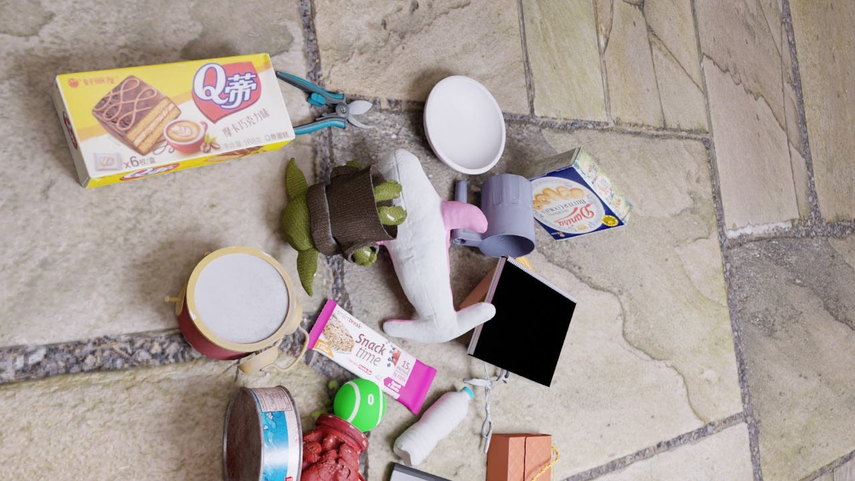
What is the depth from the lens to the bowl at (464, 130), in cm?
92.7
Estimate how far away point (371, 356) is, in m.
0.808
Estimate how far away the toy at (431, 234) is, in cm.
84.0
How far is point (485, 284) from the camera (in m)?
0.920
